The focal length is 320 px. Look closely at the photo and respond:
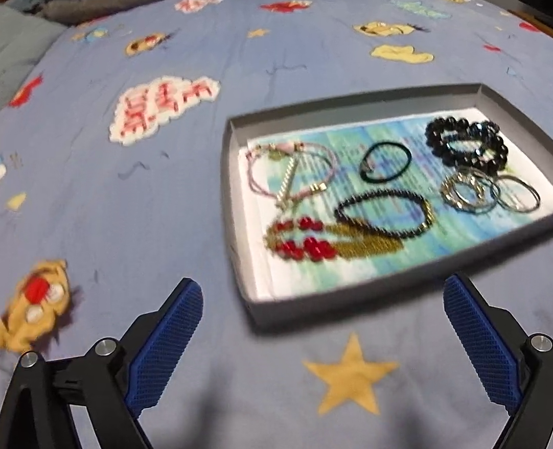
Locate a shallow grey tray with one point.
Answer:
(233, 214)

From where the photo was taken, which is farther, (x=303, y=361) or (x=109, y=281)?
(x=109, y=281)

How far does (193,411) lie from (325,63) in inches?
17.08

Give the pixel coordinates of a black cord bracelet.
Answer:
[386, 161]

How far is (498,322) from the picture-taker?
72 mm

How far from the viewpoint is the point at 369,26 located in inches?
19.82

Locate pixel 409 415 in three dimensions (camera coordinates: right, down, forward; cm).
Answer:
(7.1, 11.3, 14.6)

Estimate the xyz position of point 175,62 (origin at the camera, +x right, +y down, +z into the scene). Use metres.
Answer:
(-0.179, -0.262, 0.457)

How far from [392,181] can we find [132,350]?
0.230 metres

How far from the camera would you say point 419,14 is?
0.562m

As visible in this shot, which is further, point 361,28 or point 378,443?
point 361,28

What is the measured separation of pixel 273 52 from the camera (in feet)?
1.458

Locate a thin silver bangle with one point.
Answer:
[519, 193]

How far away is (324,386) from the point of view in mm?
163

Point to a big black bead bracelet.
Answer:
[467,148]

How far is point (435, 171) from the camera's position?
249 millimetres

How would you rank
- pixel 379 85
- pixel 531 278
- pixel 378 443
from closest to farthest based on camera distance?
pixel 378 443
pixel 531 278
pixel 379 85

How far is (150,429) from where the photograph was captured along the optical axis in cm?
14.7

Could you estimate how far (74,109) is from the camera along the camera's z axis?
0.397 m

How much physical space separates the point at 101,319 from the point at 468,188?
30.9 centimetres

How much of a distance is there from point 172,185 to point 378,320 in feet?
0.677
